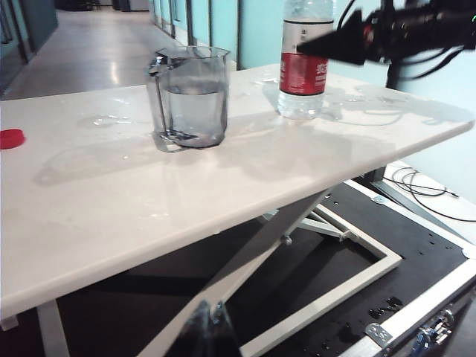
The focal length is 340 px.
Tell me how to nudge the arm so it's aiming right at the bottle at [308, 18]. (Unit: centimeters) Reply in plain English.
8.4 cm right and 5.1 cm up should do it.
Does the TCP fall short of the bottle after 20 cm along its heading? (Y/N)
Y
